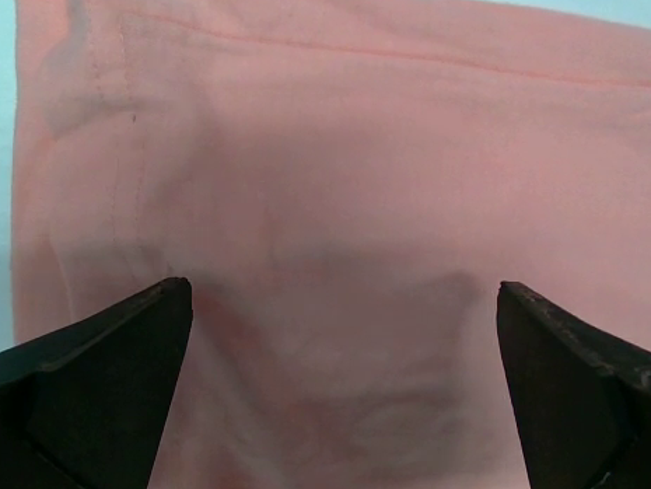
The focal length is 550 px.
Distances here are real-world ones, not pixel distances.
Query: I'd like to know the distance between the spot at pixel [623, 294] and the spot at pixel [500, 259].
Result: 4.5 cm
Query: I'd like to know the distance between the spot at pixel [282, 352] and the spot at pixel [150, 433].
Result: 4.6 cm
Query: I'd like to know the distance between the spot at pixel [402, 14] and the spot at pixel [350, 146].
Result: 4.1 cm
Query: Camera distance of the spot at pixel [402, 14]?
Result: 15.6 cm
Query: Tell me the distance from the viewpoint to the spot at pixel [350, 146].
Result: 15.9 cm
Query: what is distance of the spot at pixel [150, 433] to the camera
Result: 12.8 cm
